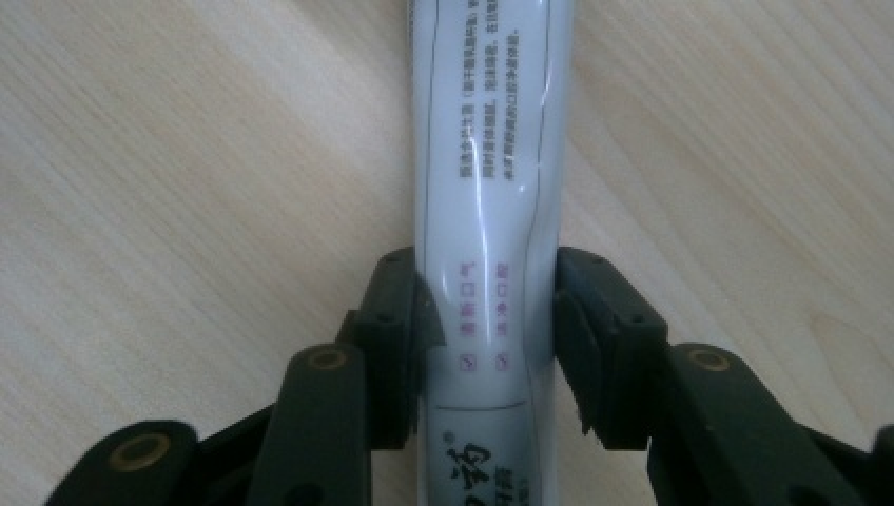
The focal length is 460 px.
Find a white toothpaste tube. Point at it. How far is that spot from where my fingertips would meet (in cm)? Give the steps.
Where the fingertips would meet: pixel (482, 279), depth ≈ 11.2 cm
White toothpaste tube: pixel (492, 45), depth ≈ 7.9 cm
Forward = object depth − fingertip depth = 7.9 − 11.2 = -3.3 cm
Right of the fingertips ≈ -0.1 cm
Down from the fingertips ≈ -4.2 cm
Total distance = √(forward² + right² + down²) = √((-3.3)² + (-0.1)² + (-4.2)²) = 5.3 cm
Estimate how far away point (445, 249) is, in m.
0.081
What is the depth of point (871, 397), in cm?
12.9
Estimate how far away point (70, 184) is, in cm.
10.9
